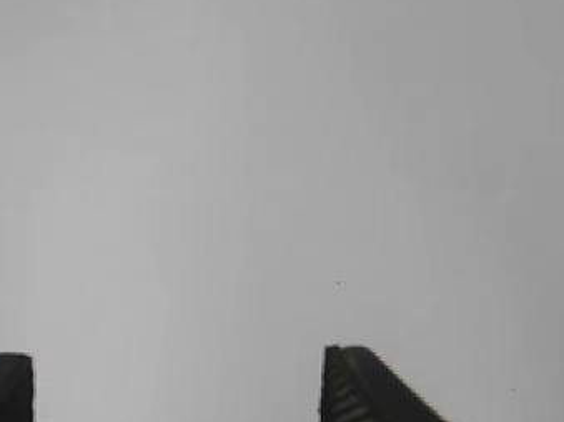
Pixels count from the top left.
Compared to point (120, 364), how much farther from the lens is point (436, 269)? 58 millimeters
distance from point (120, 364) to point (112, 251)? 66 millimeters
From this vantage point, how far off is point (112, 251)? 415 millimeters
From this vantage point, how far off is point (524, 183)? 479 millimeters
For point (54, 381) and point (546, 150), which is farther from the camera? point (546, 150)
